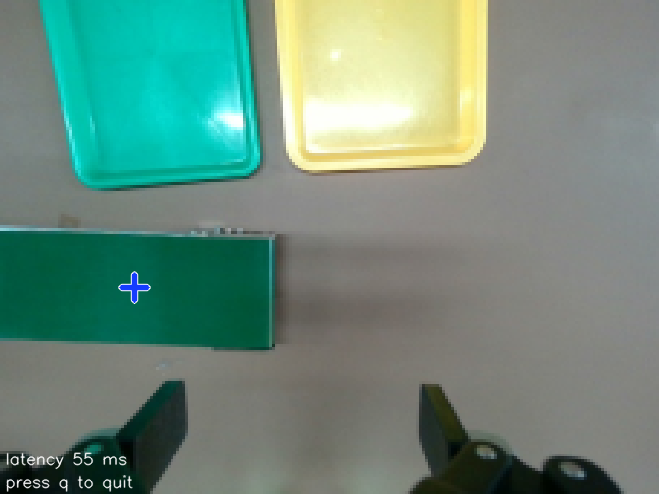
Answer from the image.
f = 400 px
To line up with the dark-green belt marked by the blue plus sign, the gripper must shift left.
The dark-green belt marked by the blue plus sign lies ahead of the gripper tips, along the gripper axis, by 35.3 cm.
